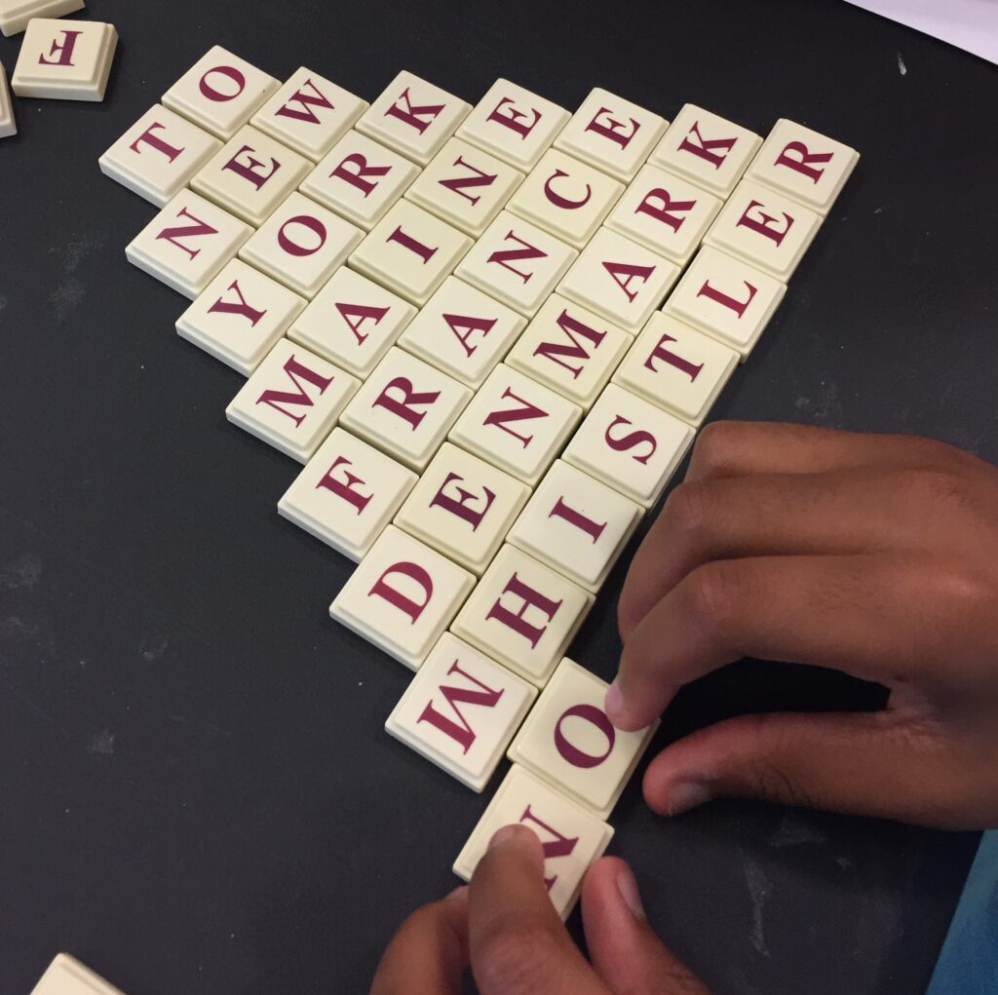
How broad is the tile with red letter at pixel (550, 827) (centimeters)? Approximately 2.3 centimeters.
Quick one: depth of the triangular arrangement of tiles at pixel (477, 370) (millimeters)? Around 309 millimeters.
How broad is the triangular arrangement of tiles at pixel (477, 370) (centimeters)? Approximately 18.6 centimeters.
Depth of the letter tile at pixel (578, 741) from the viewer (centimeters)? 27.5 centimeters or so.
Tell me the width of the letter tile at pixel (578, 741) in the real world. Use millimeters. I'd put it at 27 millimeters.
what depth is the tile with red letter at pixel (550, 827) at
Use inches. Roughly 10.5 inches.
